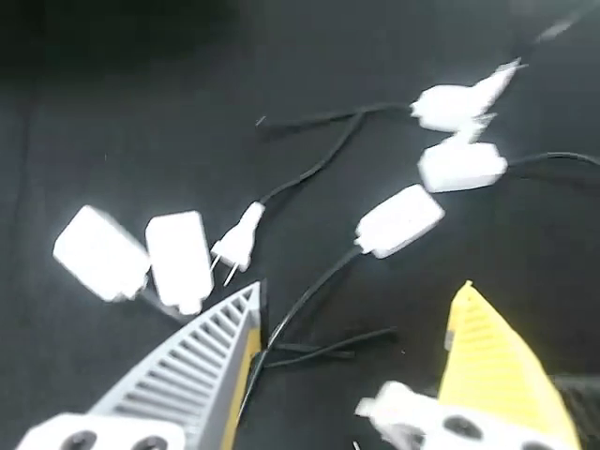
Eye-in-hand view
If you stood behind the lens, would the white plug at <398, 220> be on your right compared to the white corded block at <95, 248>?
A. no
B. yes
B
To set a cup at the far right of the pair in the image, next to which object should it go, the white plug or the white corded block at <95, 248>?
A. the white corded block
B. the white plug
B
